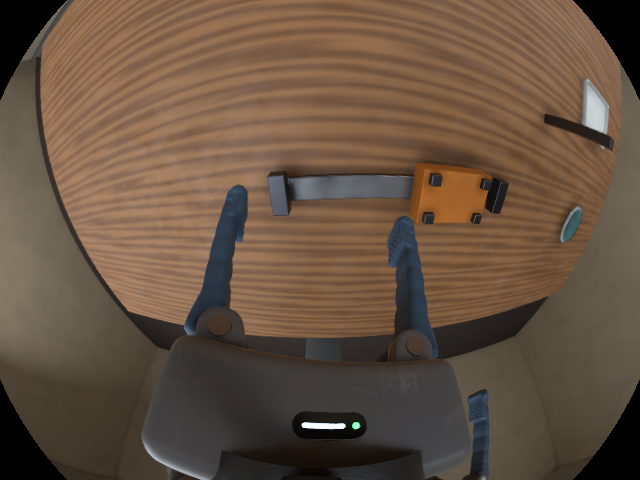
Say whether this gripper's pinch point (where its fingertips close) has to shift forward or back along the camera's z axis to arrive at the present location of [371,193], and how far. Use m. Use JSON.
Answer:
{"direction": "forward", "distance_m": 0.115}

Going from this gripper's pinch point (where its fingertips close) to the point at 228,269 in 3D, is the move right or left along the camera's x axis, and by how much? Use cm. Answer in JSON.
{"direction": "left", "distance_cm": 5.0}

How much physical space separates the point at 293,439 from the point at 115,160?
1.647 ft

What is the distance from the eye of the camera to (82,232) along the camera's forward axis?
35.8 centimetres

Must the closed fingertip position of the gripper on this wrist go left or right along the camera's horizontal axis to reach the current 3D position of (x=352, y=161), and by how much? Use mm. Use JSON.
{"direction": "right", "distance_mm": 44}

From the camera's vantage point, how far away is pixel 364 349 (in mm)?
2213

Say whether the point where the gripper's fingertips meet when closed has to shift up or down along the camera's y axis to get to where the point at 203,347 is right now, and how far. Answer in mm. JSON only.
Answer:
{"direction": "down", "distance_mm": 52}

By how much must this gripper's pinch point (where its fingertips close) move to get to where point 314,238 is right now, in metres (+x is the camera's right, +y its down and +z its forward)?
(-0.011, 0.019, 0.177)

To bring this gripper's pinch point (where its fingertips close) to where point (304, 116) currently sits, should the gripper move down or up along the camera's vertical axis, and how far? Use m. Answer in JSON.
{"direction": "up", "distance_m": 0.140}

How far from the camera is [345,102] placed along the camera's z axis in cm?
23.0

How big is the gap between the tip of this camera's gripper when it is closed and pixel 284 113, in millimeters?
166

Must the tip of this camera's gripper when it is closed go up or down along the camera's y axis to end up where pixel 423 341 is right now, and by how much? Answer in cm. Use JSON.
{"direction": "down", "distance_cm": 6.4}

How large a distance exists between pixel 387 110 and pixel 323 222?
19.5cm

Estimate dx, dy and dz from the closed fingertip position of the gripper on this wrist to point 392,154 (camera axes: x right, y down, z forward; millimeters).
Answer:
(101, -99, 92)

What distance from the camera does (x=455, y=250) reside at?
361mm

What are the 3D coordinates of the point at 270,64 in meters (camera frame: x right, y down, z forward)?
(-0.064, -0.225, 0.199)

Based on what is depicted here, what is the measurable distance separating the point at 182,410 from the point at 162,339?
4001 mm

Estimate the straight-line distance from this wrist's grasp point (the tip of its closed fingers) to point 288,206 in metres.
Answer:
0.119

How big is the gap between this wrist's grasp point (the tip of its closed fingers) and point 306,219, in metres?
0.158

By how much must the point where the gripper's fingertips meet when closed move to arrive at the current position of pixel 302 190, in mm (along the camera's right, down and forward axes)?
(-26, -49, 116)
